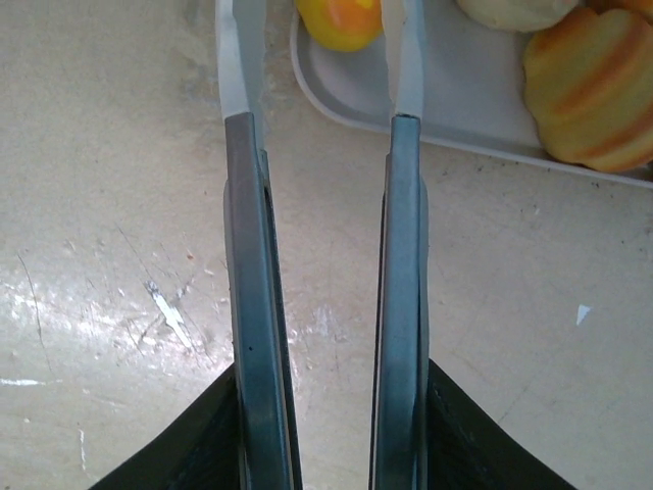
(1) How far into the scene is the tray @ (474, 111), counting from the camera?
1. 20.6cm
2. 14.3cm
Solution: 1
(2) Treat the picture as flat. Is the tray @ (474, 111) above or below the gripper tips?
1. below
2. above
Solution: 2
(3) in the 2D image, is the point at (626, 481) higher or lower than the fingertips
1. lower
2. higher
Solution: 1
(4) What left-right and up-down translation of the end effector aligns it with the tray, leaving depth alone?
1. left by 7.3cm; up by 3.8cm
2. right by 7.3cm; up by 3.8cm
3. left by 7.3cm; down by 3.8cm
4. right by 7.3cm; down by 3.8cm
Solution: 2
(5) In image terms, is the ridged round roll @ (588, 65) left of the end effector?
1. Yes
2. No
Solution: 2
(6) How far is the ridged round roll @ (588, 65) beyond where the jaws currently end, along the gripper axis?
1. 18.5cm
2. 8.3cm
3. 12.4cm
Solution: 3
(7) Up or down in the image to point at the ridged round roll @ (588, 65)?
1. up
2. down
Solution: 1
